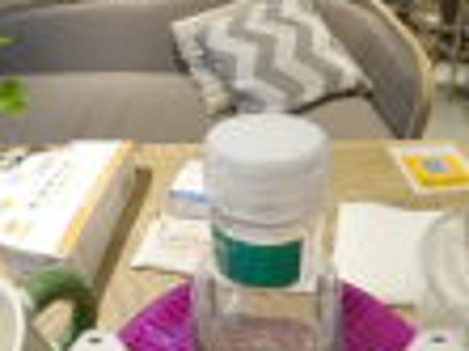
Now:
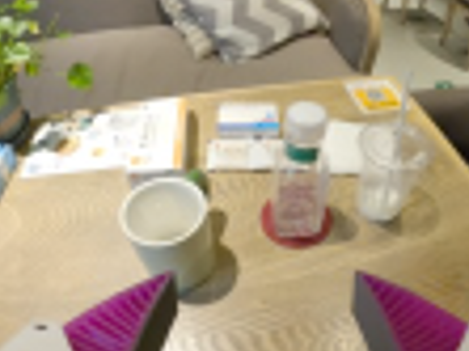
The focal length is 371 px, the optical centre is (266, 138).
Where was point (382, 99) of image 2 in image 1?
[444, 173]
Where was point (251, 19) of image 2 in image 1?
[277, 70]
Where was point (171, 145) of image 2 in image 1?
[70, 213]
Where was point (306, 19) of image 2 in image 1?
[344, 76]
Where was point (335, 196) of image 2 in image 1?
hidden
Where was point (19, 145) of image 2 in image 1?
out of view
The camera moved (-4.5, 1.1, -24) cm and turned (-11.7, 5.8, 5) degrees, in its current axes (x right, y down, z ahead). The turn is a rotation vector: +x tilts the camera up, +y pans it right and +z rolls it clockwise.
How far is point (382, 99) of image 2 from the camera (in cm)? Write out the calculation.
Match in image 1: (444, 173)
Lens distortion: too large to triangulate
Depth by eye ≈ 65.6 cm
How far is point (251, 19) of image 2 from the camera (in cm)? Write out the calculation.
Match in image 1: (277, 70)
Lens distortion: too large to triangulate
Depth by eye ≈ 119.9 cm
